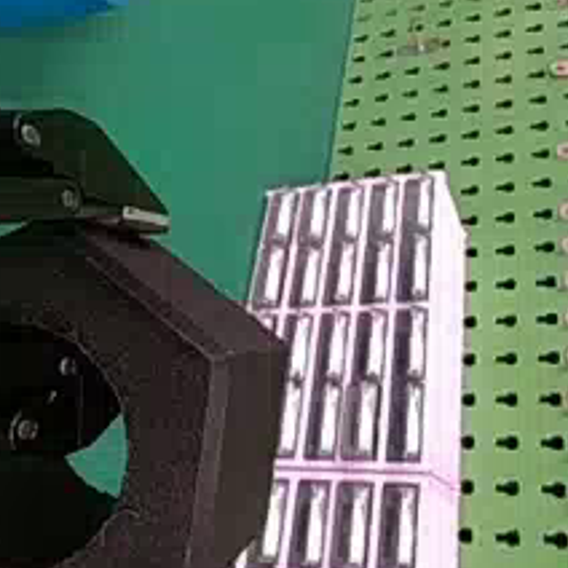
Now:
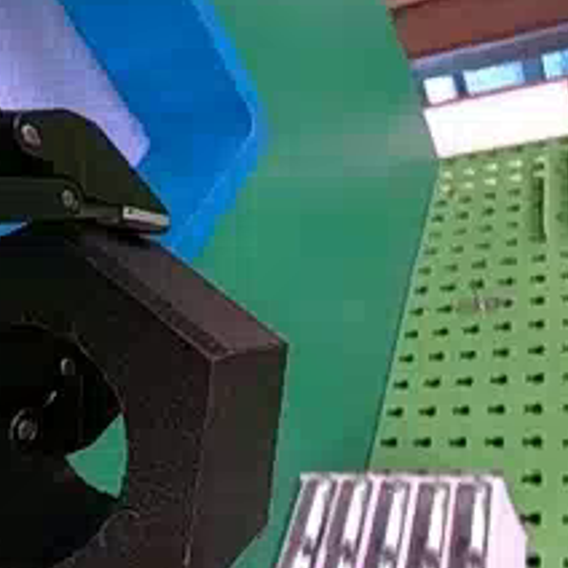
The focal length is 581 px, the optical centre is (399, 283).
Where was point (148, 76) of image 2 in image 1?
out of view
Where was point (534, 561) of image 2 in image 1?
[471, 253]
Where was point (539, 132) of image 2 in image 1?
out of view
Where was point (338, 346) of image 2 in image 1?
[287, 82]
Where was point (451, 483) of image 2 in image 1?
[400, 180]
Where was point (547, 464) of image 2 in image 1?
[482, 178]
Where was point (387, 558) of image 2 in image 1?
[349, 241]
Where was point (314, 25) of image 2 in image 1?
out of view
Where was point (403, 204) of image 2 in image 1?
out of view
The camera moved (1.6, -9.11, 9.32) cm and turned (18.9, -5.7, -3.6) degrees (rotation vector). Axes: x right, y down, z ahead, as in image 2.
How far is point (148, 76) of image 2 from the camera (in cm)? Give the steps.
Match in image 1: out of view, so can't triangulate
Depth by eye ≈ 41.7 cm
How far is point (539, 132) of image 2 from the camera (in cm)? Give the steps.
Match in image 1: out of view, so can't triangulate
Depth by eye ≈ 142.9 cm
